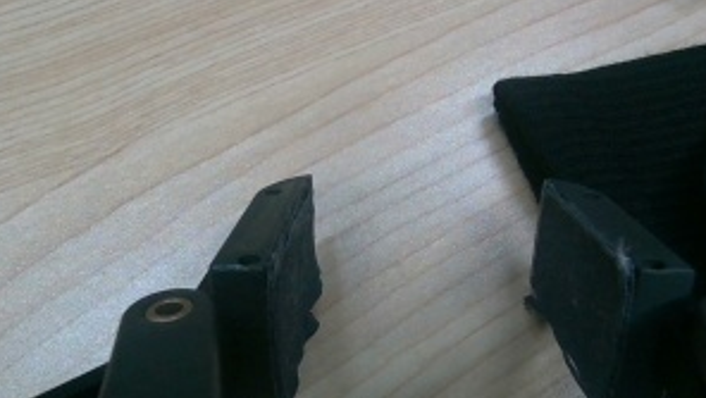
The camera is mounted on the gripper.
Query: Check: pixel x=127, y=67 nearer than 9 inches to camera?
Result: yes
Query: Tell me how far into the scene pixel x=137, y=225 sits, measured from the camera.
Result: I'd say 5 inches.
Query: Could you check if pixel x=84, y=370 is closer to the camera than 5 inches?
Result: yes
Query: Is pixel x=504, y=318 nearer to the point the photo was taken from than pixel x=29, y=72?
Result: yes
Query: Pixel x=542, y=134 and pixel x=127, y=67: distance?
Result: Best guess: 4 inches.
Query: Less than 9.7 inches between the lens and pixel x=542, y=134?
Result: yes
